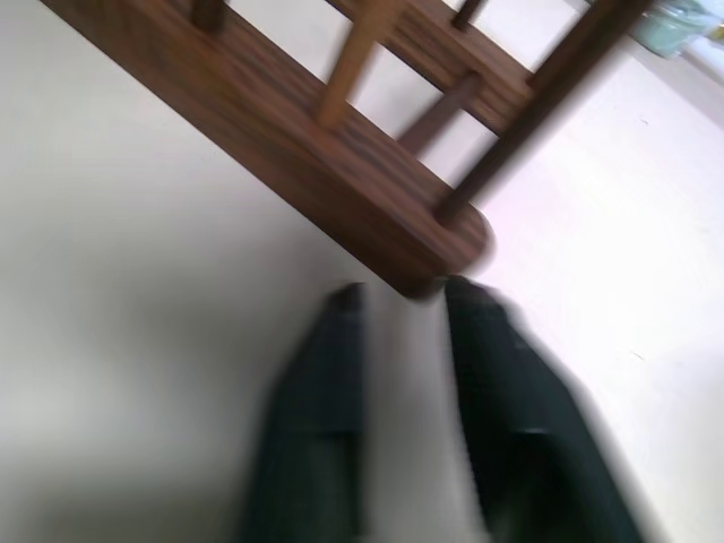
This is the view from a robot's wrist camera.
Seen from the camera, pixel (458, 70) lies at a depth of 174 millimetres.
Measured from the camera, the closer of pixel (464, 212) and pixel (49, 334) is pixel (49, 334).
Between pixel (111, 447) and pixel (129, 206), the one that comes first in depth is pixel (111, 447).
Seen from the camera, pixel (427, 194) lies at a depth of 109 millimetres.
